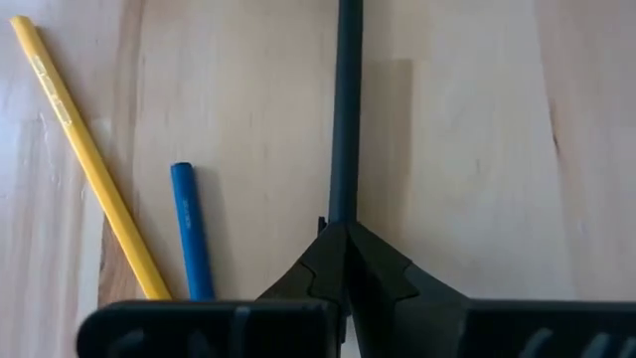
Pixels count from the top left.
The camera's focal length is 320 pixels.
distance from the yellow pencil at column 84, row 149 to point column 41, row 104 is roughly 31 mm
Between the blue crayon at column 190, row 229 and the dark pen at column 345, row 110, the distance is 71 mm.
From where the picture was taken, point column 325, row 117 is about 126 mm away.
The z-distance from the camera to the blue crayon at column 190, row 229 is 116 mm.
The yellow pencil at column 84, row 149 is at a depth of 126 mm.
